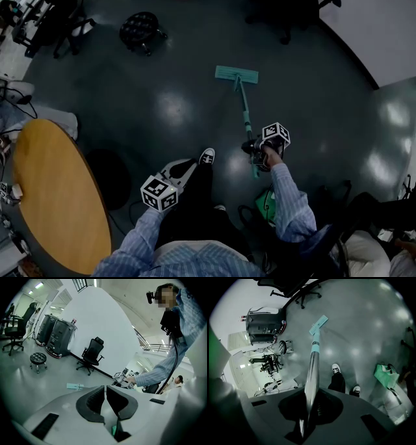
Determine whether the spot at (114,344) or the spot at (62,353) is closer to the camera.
the spot at (62,353)
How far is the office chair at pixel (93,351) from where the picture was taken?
roughly 1.68 meters
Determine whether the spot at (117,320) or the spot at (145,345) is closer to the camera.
the spot at (117,320)
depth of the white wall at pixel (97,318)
roughly 1.46 meters
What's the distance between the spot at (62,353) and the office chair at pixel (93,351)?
roughly 1.02 meters
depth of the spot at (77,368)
roughly 1.32 meters
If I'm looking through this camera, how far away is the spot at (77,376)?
roughly 1.15 meters
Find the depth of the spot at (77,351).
roughly 1.79 meters
